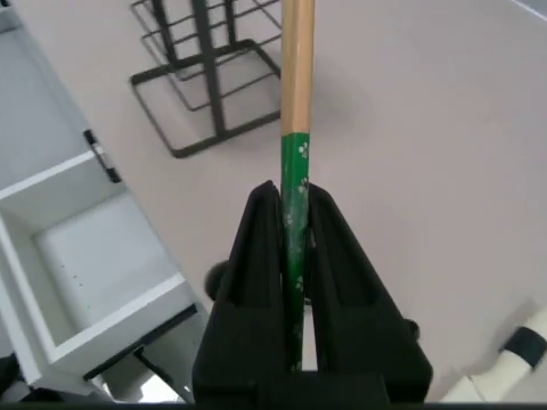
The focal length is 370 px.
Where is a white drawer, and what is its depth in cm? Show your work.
Pixel: (89, 285)
Edge pixels: (45, 171), (116, 353)
Span in pixels = √((116 - 45)² + (353 - 171)²) = 195 px
Physical span ≈ 35.0 cm
Distance from the camera = focal length · physical span / span in pixels = 370 · 35.0 / 195 = 66.4 cm
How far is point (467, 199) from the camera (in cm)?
36.0
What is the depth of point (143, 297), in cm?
56.3
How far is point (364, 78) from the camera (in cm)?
44.2
